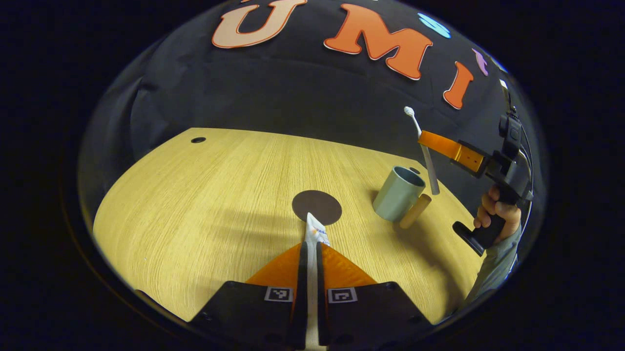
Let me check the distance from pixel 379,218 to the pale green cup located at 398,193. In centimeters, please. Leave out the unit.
7.7
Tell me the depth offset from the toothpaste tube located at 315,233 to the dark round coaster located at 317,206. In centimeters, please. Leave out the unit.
7.9
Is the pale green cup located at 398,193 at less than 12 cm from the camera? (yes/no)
No
